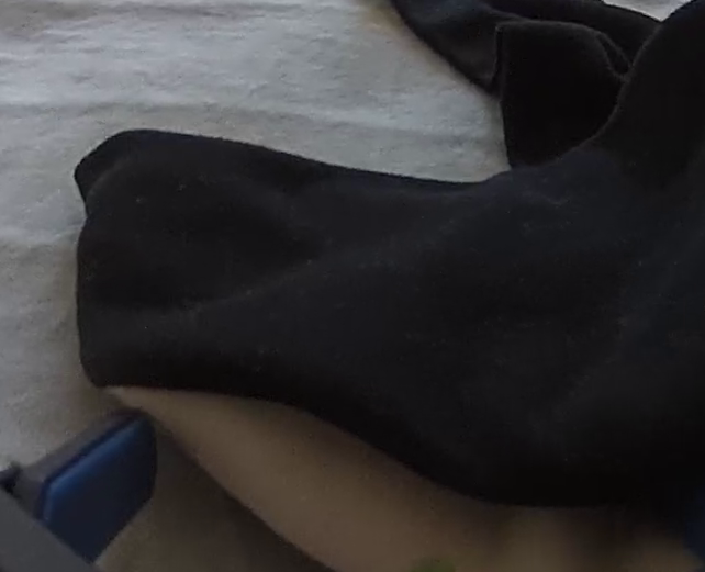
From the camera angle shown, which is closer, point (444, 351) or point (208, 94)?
point (444, 351)

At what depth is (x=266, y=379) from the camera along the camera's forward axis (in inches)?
5.28

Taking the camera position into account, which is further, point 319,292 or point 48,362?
point 48,362

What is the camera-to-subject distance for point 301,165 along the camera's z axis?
0.18 m

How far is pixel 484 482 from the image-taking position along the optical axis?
0.12 metres

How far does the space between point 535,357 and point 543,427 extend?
1.5 centimetres

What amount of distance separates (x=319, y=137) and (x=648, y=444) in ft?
0.49

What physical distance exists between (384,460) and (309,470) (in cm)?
1.3

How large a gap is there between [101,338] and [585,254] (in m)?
0.09

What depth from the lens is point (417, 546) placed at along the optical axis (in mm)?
129

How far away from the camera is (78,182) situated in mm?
196

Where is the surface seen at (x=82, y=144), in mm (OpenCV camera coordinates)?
(-77, -39, 224)

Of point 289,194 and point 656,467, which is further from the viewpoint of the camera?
point 289,194

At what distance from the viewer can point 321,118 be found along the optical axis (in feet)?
0.79

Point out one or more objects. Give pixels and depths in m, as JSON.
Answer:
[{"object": "crumpled beige garment", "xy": [514, 561], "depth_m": 0.125}, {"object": "black garment", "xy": [514, 284], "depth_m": 0.140}]

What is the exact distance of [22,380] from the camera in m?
0.17

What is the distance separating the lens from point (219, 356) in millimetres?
137

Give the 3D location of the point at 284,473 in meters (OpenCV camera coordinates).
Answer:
(-0.011, 0.032, 0.135)
